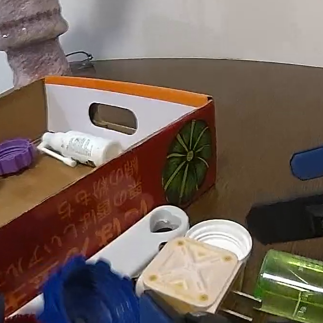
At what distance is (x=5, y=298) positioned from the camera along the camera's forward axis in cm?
15.4

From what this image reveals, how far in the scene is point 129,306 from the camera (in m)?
0.143

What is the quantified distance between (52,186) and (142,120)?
97 mm

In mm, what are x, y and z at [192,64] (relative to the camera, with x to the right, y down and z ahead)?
(61, -174, 633)

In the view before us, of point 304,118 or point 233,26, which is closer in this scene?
point 304,118

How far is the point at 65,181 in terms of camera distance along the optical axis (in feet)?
1.023

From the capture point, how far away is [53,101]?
15.22 inches

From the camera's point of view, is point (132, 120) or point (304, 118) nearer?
point (132, 120)

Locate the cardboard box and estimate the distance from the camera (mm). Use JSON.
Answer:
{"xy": [26, 225], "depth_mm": 154}

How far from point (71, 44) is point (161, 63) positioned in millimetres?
267

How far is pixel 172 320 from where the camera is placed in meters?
0.104

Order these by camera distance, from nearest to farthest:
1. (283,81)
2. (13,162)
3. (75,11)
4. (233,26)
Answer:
(13,162) → (283,81) → (233,26) → (75,11)

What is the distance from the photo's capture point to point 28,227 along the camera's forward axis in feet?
0.509

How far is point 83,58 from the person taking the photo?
0.744 m

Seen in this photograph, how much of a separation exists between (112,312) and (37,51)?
52.1cm

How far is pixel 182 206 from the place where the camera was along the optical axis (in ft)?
0.836

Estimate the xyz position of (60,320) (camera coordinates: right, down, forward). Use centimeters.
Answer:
(-3.7, 6.1, 12.5)

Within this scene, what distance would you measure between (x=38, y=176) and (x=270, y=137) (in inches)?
9.12
